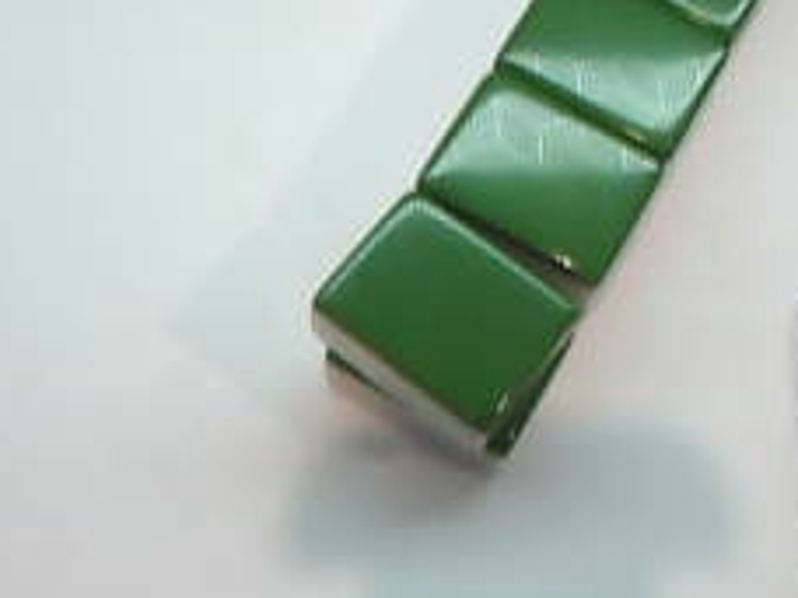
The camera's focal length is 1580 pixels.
Can you tell how far the tile at <533, 173> is from the camera, in inches? Number only.

12.9

The tile at <533, 173> width, in inches? Number only.

1.7

